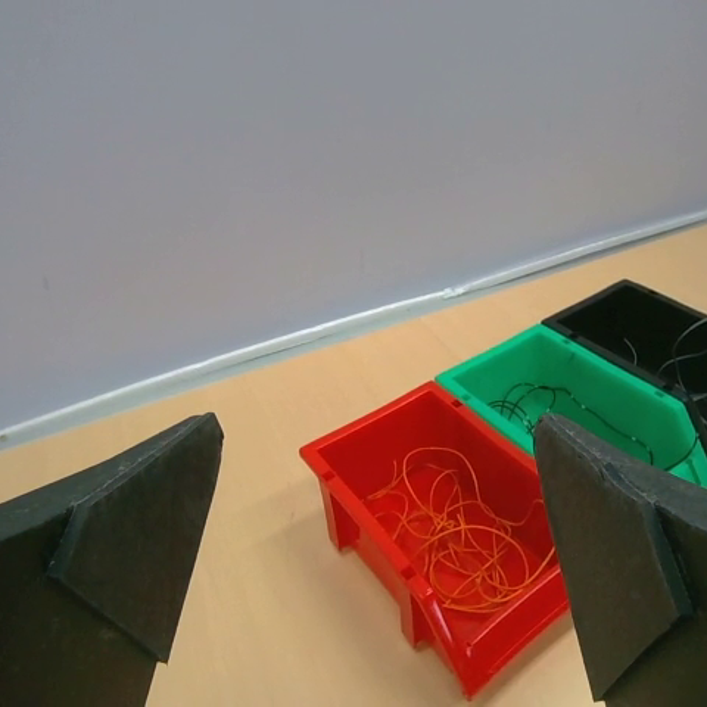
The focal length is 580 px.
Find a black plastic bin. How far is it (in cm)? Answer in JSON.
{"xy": [632, 324], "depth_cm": 54.0}
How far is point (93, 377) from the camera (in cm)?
57.5
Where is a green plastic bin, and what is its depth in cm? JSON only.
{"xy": [536, 374], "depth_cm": 51.1}
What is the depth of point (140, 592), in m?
0.11
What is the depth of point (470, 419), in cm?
41.5
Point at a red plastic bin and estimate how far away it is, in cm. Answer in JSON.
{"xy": [351, 460], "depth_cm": 42.4}
